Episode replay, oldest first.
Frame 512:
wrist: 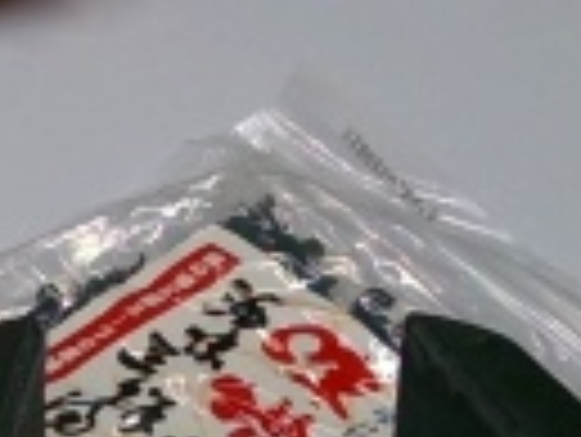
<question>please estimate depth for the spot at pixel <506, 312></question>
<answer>287 mm.</answer>
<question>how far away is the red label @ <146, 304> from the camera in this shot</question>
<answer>258 mm.</answer>
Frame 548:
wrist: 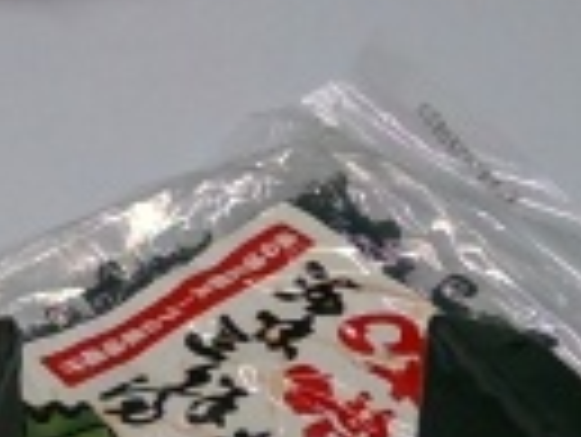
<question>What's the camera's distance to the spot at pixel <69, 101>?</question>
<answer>328 mm.</answer>
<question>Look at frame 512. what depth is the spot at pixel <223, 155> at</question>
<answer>327 mm.</answer>
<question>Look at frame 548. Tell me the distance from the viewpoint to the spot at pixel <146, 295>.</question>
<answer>245 mm.</answer>
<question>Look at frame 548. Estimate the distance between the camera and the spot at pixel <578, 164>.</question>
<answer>332 mm.</answer>
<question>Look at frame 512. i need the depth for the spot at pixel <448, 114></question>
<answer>375 mm.</answer>
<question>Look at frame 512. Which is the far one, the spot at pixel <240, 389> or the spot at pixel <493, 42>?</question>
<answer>The spot at pixel <493, 42>.</answer>
